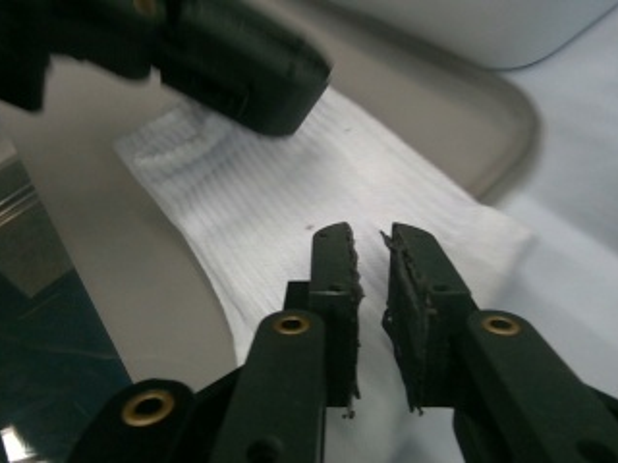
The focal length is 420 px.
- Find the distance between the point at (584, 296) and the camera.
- 12.6 centimetres
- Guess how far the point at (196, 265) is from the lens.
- 16.3 centimetres
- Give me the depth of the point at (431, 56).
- 19.7 centimetres
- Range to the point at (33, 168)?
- 21.5 centimetres
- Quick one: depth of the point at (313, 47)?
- 11.8 centimetres
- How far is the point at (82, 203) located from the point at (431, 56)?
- 17.6 centimetres
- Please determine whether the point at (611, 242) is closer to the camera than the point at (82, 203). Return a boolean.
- true
